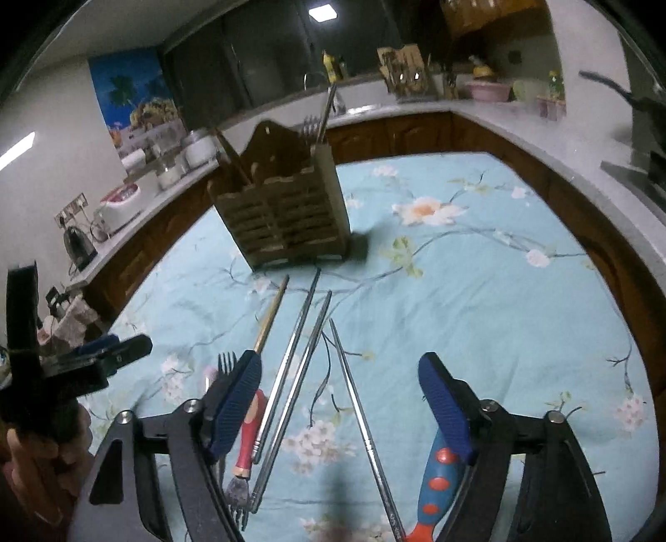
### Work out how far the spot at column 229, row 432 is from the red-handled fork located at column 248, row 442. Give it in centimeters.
12.5 centimeters

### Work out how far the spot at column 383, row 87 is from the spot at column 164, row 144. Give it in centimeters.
180.6 centimeters

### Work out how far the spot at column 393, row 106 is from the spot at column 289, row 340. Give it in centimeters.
157.8 centimeters

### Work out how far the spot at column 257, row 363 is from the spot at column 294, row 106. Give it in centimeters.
200.2 centimeters

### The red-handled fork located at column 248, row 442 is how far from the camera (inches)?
6.6 inches

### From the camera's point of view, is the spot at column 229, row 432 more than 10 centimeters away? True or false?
false

